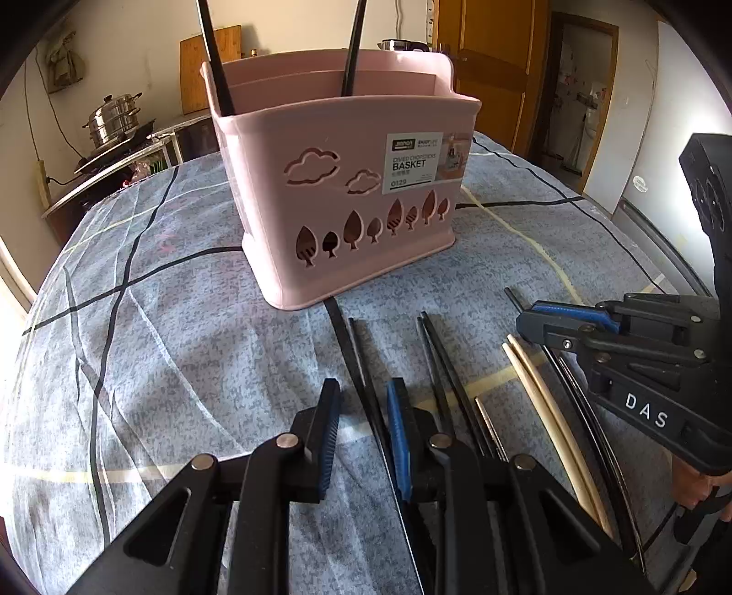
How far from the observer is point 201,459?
6.5 centimetres

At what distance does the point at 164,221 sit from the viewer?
0.740 feet

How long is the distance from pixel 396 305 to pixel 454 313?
3.4 cm

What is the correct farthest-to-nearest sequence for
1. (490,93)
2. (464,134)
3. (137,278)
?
(490,93) → (137,278) → (464,134)

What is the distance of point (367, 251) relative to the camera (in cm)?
16.4

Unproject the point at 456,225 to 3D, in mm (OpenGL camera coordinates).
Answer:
(78, 73, -215)

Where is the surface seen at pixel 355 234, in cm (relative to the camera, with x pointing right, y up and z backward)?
(-0.3, 4.4, -15.1)

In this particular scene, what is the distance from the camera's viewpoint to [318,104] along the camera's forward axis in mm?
86

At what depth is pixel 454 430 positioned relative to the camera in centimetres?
11.3

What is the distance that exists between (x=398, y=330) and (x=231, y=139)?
121 mm

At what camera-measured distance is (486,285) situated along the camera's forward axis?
170mm

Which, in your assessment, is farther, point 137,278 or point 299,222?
point 137,278

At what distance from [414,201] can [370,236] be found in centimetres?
3.4

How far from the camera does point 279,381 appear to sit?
0.13m

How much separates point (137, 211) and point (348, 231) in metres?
0.31

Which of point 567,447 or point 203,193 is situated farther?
point 203,193

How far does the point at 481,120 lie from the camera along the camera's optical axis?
1.15 m

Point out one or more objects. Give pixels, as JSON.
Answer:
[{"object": "steel pot", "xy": [113, 119]}]
